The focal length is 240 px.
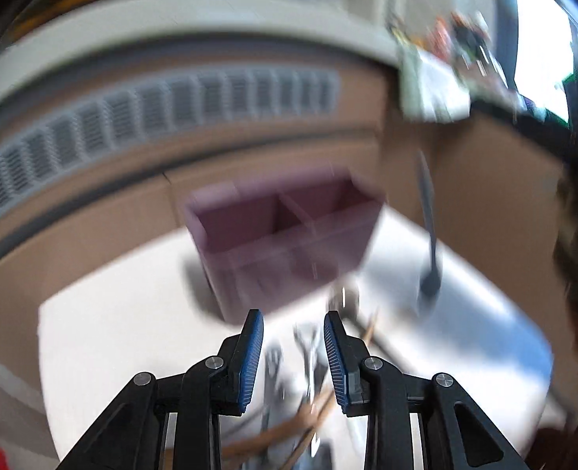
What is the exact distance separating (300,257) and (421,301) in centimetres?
18.0

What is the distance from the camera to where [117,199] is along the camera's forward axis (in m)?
0.252

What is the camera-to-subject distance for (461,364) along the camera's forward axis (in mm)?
197

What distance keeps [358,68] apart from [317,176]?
0.272 metres

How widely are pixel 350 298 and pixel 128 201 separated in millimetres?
303

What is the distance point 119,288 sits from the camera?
25.2 cm

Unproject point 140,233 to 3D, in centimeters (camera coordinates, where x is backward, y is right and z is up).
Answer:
(-29.6, -20.9, 0.6)

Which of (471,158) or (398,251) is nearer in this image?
(398,251)

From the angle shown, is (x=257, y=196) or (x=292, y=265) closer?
(x=292, y=265)

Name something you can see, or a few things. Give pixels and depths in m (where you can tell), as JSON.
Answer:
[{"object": "dark utensil", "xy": [430, 282]}, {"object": "white table", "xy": [106, 341], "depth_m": 0.197}, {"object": "purple two-compartment organizer box", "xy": [283, 239]}]

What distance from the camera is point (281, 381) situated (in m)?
0.194

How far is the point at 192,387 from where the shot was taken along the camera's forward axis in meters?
0.059

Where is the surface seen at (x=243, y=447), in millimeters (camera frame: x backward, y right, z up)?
(-137, -38, -170)

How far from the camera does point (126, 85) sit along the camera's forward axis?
182 mm

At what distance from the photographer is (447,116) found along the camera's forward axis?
1.740 feet

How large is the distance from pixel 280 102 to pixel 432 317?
0.357 m

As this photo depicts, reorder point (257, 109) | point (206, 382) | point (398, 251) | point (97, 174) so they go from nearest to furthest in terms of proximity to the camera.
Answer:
point (206, 382) → point (97, 174) → point (257, 109) → point (398, 251)

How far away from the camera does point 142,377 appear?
0.061 metres
